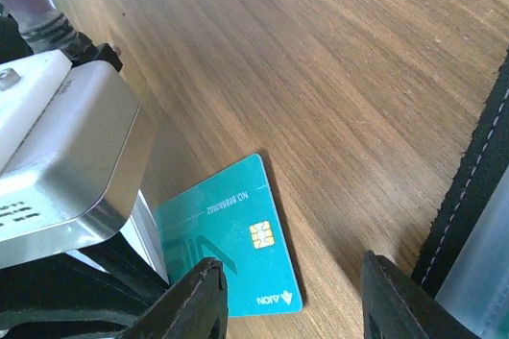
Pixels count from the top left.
Depth-wise, along the approach, the teal credit card located at (224,219) lies in front of the fingers by 2 inches.
With respect to the gripper tips, the lateral displacement of the teal credit card located at (224,219) is 1 inch left.
